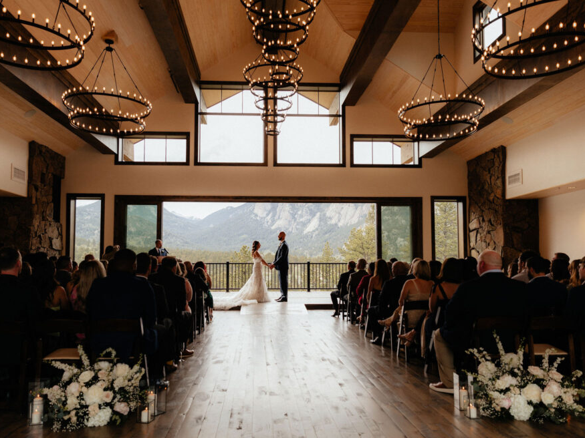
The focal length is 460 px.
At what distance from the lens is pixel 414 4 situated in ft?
20.8

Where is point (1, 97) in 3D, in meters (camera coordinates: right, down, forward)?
(-4.64, -1.95, 7.26)

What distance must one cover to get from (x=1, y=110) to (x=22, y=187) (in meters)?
1.89

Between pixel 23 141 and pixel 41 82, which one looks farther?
pixel 23 141

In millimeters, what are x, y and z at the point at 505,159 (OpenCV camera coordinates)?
(4482, -1263, 9971)

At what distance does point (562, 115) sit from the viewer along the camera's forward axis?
26.1 feet

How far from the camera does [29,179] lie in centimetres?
924

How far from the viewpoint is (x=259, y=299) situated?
1096 centimetres

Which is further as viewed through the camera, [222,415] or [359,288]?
[359,288]

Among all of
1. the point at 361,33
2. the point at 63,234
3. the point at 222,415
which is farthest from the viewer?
the point at 63,234

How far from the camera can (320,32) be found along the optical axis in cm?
1062

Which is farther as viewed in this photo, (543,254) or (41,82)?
(543,254)

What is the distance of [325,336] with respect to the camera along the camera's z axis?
678 centimetres

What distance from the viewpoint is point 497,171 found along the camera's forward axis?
1019 centimetres

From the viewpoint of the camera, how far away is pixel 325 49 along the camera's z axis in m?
11.2

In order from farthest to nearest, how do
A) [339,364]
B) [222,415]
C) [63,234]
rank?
1. [63,234]
2. [339,364]
3. [222,415]

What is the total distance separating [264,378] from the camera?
4392mm

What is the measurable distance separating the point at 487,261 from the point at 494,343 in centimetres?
64

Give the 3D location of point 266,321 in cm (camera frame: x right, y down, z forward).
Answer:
(-46, 181, 818)

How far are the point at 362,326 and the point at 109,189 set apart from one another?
6989 mm

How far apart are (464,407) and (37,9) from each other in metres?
6.88

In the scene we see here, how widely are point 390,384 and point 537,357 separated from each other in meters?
1.23

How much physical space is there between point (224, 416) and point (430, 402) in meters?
1.63
